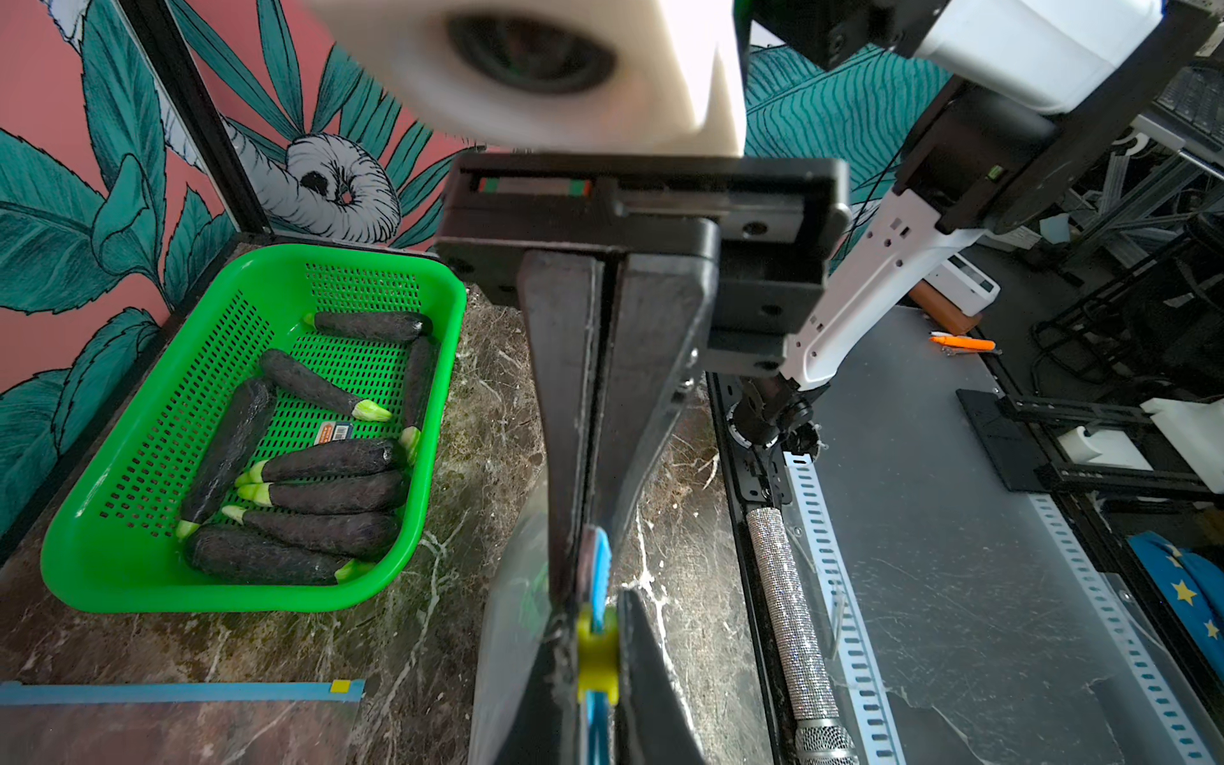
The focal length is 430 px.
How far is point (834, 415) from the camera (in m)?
0.647
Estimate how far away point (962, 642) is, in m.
0.486
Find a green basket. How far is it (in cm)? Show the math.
Pixel: (112, 551)
Opposite edges: (127, 409), (432, 468)
Size in pixels = √((432 - 127)² + (468 - 409)²) = 311 px
Physical size ≈ 27.5 cm
Depth = focal length × physical size / size in pixels = 430 × 27.5 / 311 = 38.0 cm
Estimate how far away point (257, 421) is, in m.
0.469
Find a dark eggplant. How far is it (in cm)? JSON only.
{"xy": [244, 423], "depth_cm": 45.7}
